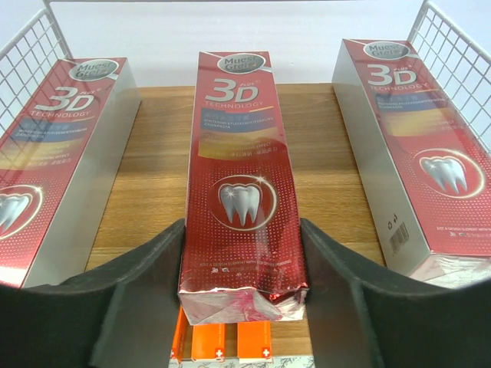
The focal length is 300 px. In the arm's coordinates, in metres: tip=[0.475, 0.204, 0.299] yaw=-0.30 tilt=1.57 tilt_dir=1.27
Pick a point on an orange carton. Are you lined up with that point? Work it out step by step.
Orange carton: pixel (253, 333)
Spot straight below the gripper: (242, 226)
Error right in the image ~ 0.009 m
Error up in the image ~ 0.009 m (as if seen from straight overhead; perspective puts the point's pixel below the landing spot)
Image right, in the arm's axes = (cos(yaw), sin(yaw)) = (cos(-0.30), sin(-0.30)) = (0.955, -0.296)
Image up, in the arm's axes = (-sin(yaw), cos(yaw)) = (0.296, 0.955)
Move = error right * image right + error up * image up = 0.009 * (0.955, -0.296) + 0.009 * (0.296, 0.955) = (0.011, 0.006) m
Goal = tip + move = (0.475, 0.204) + (0.011, 0.006) = (0.486, 0.210) m
Distance to move = sqrt(0.011**2 + 0.006**2) = 0.013 m
Lined up (within 0.02 m)? 0.013 < 0.02, so yes
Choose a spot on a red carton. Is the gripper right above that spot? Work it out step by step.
Red carton: pixel (242, 272)
Spot straight below the gripper: (242, 226)
Error right in the image ~ 0.001 m
Error up in the image ~ -0.031 m
Image right, in the arm's axes = (cos(yaw), sin(yaw)) = (cos(-0.30), sin(-0.30)) = (0.955, -0.296)
Image up, in the arm's axes = (-sin(yaw), cos(yaw)) = (0.296, 0.955)
Move = error right * image right + error up * image up = 0.001 * (0.955, -0.296) + (-0.031) * (0.296, 0.955) = (-0.008, -0.030) m
Goal = tip + move = (0.475, 0.204) + (-0.008, -0.030) = (0.467, 0.174) m
Distance to move = sqrt((-0.008)**2 + (-0.030)**2) = 0.031 m
Lined up (within 0.02 m)? 0.031 >= 0.02, so no
